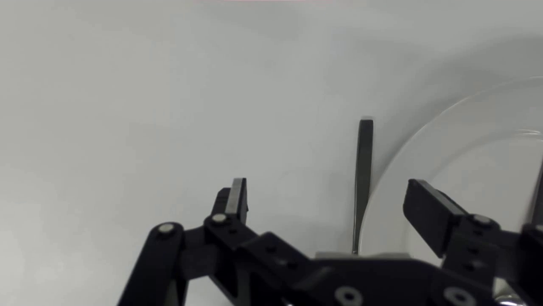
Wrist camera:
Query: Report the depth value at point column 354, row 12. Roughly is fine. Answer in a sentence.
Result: From the viewpoint of this photo, point column 354, row 12 is 22 centimeters away.
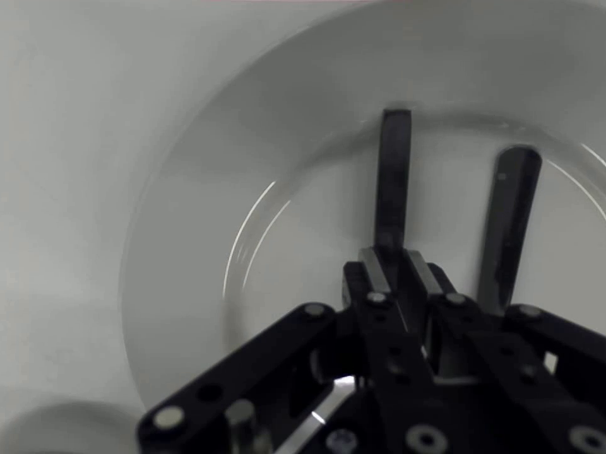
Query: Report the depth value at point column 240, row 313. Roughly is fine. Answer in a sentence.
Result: From the viewpoint of this photo, point column 240, row 313 is 20 centimeters away.
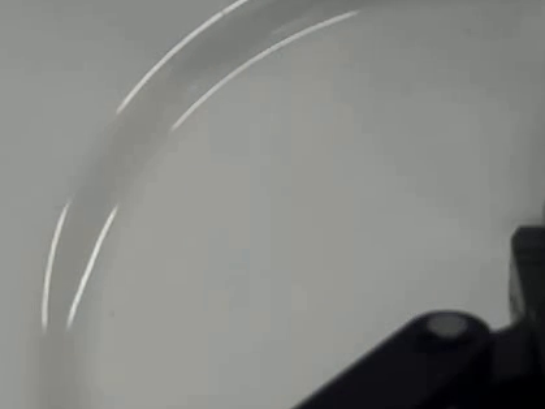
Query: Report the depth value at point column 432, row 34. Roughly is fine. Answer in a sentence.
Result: From the viewpoint of this photo, point column 432, row 34 is 17 centimeters away.
